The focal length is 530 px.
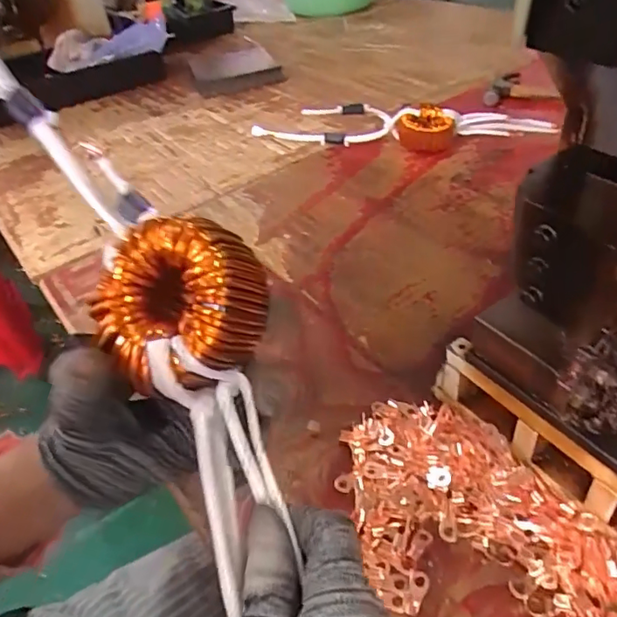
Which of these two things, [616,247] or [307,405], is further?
[307,405]

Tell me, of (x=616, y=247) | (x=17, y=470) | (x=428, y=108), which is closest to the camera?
(x=616, y=247)

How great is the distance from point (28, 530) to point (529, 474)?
1.034 feet

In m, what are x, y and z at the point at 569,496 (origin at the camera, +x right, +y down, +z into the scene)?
(0.172, 0.123, 0.355)

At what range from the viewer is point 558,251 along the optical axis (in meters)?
0.267

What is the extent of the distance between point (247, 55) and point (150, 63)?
19.4 centimetres

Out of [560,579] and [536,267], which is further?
[560,579]

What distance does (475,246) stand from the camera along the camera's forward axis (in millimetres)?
584

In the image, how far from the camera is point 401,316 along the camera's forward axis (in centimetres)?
51.0

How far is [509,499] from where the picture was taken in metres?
0.363

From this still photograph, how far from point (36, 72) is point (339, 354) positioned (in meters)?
0.988

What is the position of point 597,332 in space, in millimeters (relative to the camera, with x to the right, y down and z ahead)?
(161, 13, 293)

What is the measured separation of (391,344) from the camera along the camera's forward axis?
1.578 feet

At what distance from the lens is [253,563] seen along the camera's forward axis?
0.725 feet

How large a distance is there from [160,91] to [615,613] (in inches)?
41.29

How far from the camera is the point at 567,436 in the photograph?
1.073ft

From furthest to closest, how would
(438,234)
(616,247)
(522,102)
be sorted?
(522,102) > (438,234) > (616,247)

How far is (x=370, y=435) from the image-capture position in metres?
0.412

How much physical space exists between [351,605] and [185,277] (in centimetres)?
14.3

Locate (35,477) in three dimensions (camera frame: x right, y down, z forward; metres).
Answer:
(-0.155, 0.095, 0.317)

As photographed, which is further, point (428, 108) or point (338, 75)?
point (338, 75)

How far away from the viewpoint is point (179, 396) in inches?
9.41

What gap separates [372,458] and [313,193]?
0.380 metres
